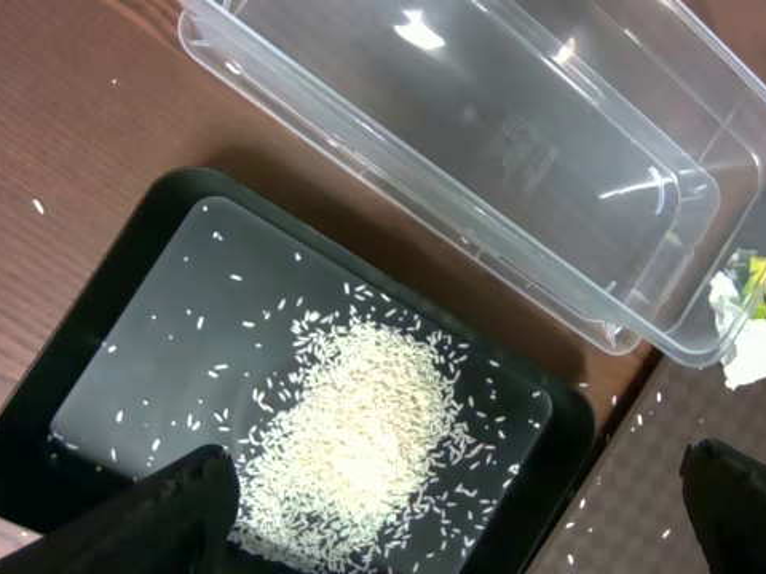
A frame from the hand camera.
**Question:** Which direction and how far sideways to align the fingertips with the black tray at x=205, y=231? Use a full sentence.
**Answer:** The off-center distance of the black tray from the gripper centerline is 13.5 cm left.

**Question:** Along the approach axis only, how far from the fingertips to the black tray? Use a full sentence.
**Answer:** The axial distance from the jaws to the black tray is 19.3 cm.

